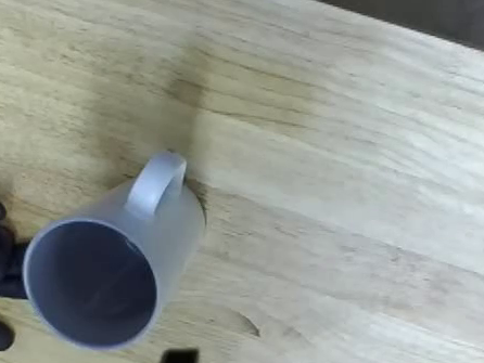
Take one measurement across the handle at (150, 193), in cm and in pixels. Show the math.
True size ≈ 4.4 cm
Edge pixels: (134, 215), (179, 156)
Size in the image = sqrt((179 - 134)^2 + (215 - 156)^2) = 74 px
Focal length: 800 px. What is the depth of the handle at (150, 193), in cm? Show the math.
Distance from the camera = focal length * true size / size in the image = 800 * 4.4 / 74 = 47.6 cm
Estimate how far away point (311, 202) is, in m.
0.550
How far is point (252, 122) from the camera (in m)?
0.537
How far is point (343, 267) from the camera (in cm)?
56.4
